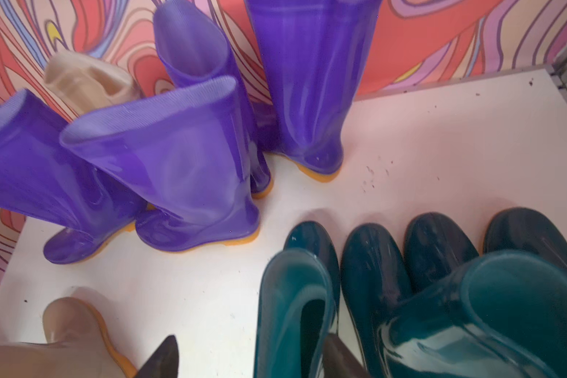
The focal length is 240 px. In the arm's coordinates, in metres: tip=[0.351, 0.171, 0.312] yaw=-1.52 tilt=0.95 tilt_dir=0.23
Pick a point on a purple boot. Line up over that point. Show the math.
Purple boot: pixel (4, 163)
Where the gripper would land: (302, 343)
Error right in the picture ≈ -0.341 m
Error up in the picture ≈ 0.187 m
Picture right, in the arm's axes = (cos(yaw), sin(yaw)) = (cos(-1.52), sin(-1.52)) = (0.051, -0.999)
Picture up, in the arm's axes = (-sin(yaw), cos(yaw)) = (0.999, 0.051)
Move = error right × picture right + error up × picture up = -0.341 × (0.051, -0.999) + 0.187 × (0.999, 0.051) = (0.169, 0.350) m
Target = tip + move = (0.351, 0.171) + (0.169, 0.350) = (0.520, 0.521) m
Length of the move = √(0.169² + 0.350²) = 0.389 m
Lined up before the move (within 0.02 m)? 0.389 ≥ 0.02, so no
